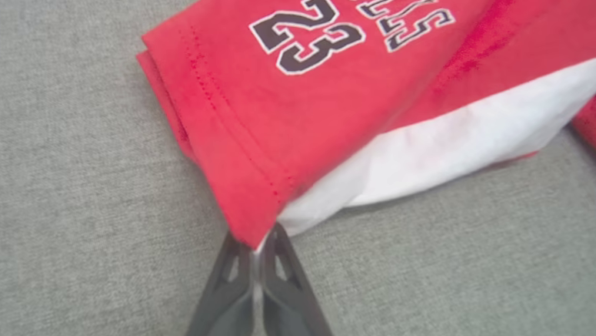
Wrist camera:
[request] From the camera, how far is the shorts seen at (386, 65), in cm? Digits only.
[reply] 13.2
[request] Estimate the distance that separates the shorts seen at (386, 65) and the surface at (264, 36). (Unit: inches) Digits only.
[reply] 1.7
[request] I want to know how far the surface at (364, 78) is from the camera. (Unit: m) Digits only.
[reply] 0.129
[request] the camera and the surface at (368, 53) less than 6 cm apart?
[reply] No
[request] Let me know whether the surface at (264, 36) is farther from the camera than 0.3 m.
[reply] No
